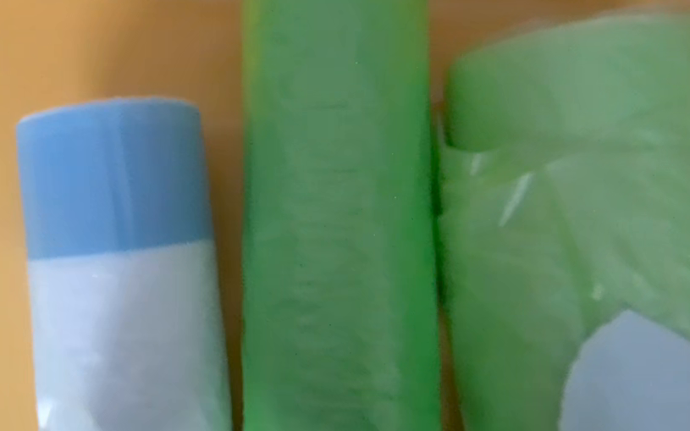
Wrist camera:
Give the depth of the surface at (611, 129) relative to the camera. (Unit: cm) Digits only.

11.0

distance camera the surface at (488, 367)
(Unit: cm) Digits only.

11.5

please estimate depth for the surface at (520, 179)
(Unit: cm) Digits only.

11.2

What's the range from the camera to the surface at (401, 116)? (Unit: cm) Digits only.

12.0

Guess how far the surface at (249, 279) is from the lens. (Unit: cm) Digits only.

11.7

